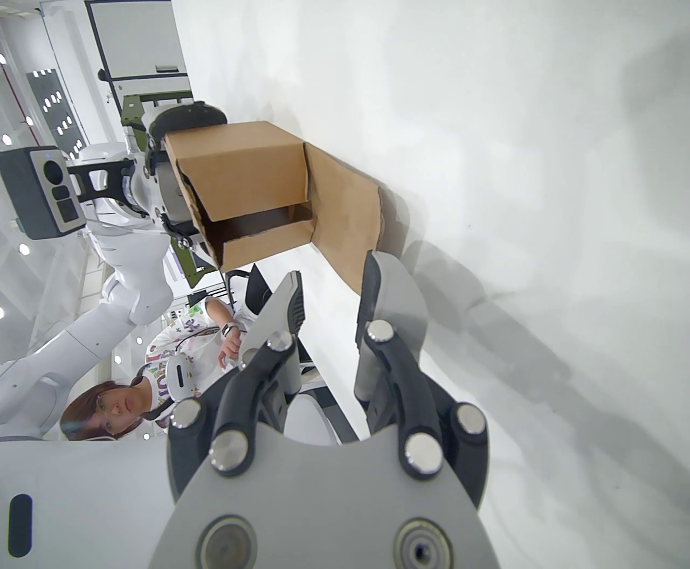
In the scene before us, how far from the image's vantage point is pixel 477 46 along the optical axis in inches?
2.38

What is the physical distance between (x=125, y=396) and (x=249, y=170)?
39.94 inches

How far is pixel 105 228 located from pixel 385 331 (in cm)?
43.6

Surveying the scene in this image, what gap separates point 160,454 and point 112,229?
13.55 inches

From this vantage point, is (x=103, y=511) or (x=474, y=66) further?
(x=103, y=511)

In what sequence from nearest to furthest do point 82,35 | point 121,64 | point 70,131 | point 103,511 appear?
1. point 103,511
2. point 121,64
3. point 82,35
4. point 70,131

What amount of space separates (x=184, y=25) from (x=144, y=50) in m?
1.20

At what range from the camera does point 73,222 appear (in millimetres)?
205

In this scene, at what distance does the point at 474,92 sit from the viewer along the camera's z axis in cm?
6.6

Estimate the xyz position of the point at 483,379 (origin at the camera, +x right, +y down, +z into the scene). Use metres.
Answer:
(0.057, 0.044, 0.099)

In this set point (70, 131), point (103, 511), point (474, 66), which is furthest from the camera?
point (70, 131)

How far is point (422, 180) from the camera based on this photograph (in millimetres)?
92

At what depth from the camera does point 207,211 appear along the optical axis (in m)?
0.15

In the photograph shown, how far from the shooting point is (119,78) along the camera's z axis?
1.13 m

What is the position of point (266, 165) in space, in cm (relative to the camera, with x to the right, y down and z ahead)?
(-4.6, -6.5, 15.9)

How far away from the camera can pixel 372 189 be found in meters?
0.11

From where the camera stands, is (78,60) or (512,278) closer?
(512,278)

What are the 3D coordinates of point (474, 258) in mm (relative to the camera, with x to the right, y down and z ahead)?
(45, -3, 84)

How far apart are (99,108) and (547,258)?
6.52 metres

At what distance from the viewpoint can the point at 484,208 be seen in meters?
0.07

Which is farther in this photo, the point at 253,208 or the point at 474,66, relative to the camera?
the point at 253,208

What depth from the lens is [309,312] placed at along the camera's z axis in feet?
1.00

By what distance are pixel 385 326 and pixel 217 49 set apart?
34.0cm
